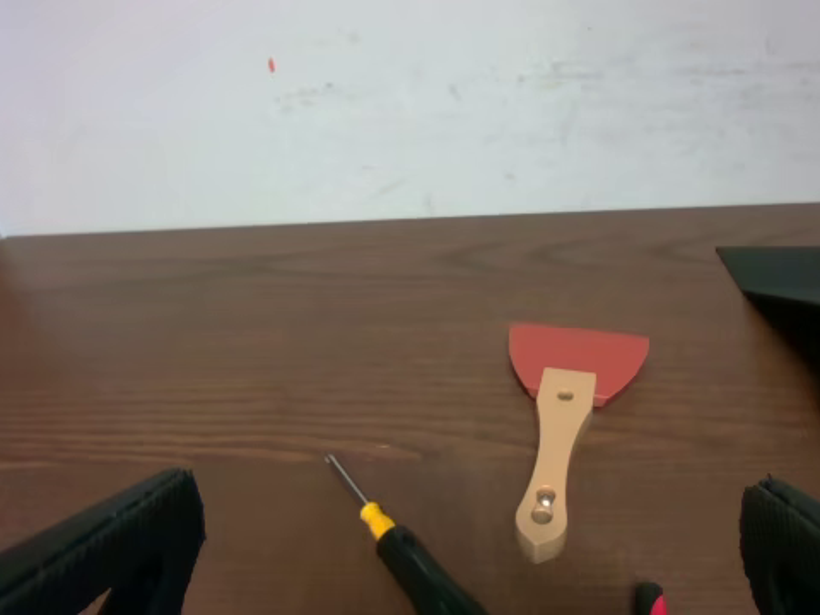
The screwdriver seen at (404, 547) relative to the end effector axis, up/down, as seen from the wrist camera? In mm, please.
139 millimeters down

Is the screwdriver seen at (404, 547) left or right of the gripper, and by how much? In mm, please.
32 millimeters to the left

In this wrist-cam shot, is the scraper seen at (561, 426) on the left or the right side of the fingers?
right

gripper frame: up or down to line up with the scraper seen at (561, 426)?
down

